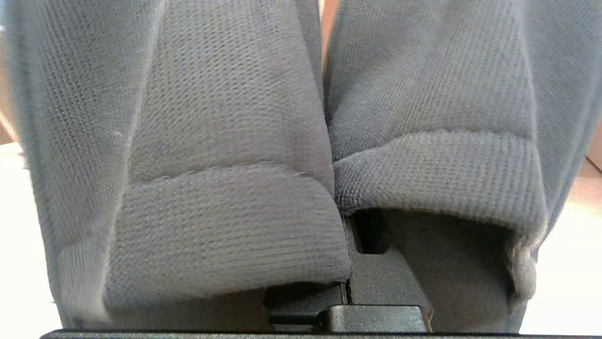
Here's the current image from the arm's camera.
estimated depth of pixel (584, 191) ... 1.05 m
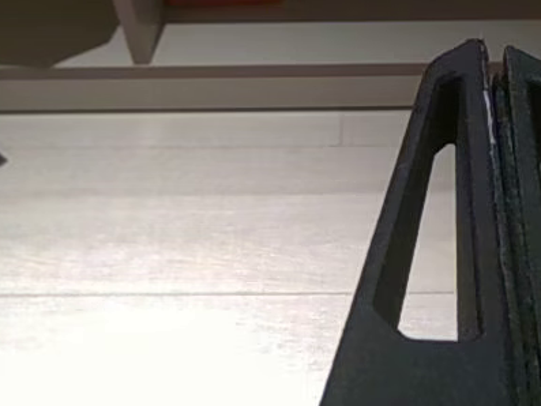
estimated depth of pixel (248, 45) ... 1.02 m
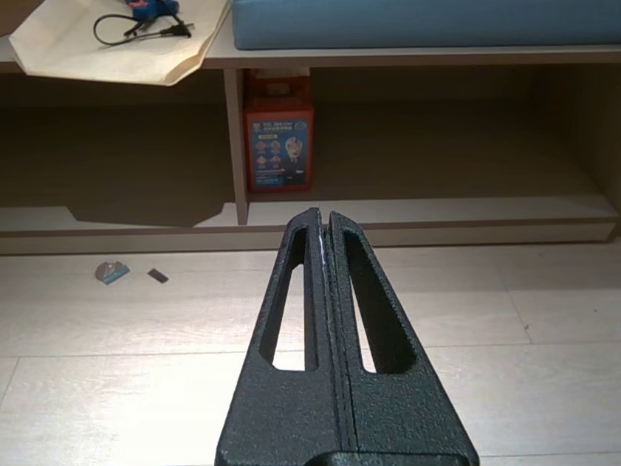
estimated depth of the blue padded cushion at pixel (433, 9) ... 0.74 m
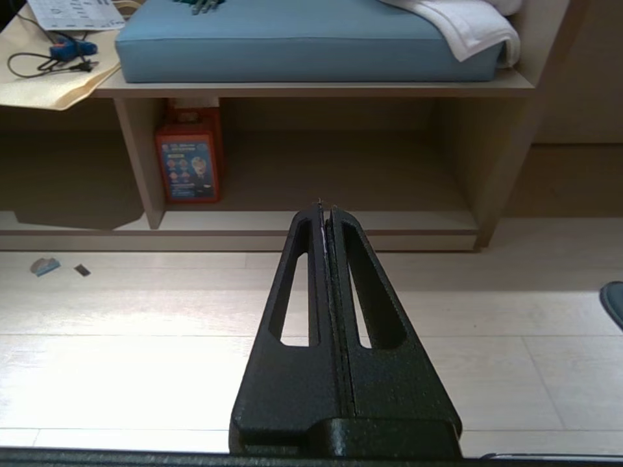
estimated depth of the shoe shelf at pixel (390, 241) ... 1.05 m
